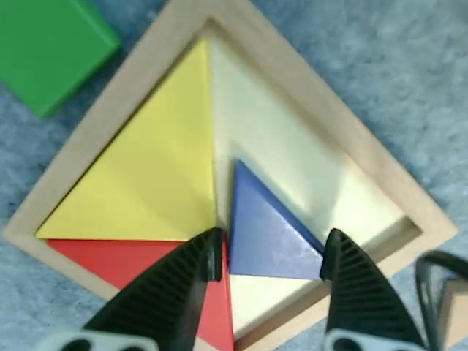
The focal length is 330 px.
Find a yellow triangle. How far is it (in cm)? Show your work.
Location: (154, 176)
Edge pixels: (117, 135), (215, 219)
Apparent size = sqrt((215 - 117)^2 + (219 - 135)^2) = 129 px
Physical size ≈ 4.3 cm
Distance = focal length * physical size / apparent size = 330 * 4.3 / 129 = 11.0 cm
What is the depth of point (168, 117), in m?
0.10
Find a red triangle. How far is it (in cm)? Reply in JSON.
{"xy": [110, 256], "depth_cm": 12.6}
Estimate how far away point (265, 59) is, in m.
0.10
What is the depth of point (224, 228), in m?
0.13
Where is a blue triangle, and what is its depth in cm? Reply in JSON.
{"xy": [267, 237], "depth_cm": 12.0}
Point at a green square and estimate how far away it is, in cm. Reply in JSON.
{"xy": [51, 51], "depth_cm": 9.4}
